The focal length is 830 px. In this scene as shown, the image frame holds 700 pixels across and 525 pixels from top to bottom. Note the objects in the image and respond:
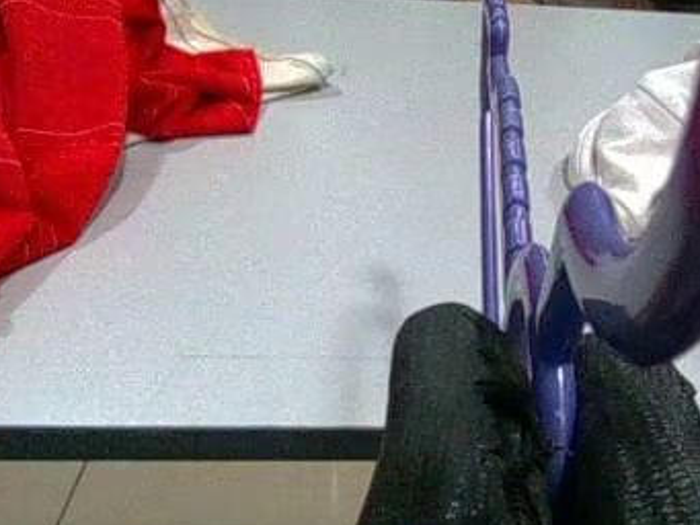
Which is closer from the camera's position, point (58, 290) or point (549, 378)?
point (549, 378)

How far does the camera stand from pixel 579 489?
2.67 inches

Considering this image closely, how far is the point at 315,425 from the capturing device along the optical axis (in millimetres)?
296

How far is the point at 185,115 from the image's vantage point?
0.536 metres

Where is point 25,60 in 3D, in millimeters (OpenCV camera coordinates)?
(-158, -99, 445)

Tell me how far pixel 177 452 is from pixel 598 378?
24.4 centimetres

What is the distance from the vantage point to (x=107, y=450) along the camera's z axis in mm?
299

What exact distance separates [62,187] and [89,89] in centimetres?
7.4

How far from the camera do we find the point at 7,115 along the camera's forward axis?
0.421 meters

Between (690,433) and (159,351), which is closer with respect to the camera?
(690,433)

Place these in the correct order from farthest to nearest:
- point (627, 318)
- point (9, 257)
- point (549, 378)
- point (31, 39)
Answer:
point (31, 39) → point (9, 257) → point (549, 378) → point (627, 318)

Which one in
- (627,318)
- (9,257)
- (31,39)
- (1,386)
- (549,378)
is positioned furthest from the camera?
(31,39)

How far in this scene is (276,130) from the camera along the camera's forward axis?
1.797 feet

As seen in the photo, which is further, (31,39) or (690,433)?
(31,39)

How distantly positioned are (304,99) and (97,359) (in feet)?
1.036

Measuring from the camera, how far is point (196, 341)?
0.342 m

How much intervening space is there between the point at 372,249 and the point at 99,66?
186 mm

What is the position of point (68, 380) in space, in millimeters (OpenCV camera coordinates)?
(-100, 43, 320)

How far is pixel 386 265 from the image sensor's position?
1.299 feet

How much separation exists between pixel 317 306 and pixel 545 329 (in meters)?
0.293

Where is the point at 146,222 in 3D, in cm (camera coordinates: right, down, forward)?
(-9.8, -1.9, 43.2)

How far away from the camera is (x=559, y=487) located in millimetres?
71

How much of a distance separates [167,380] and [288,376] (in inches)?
1.72
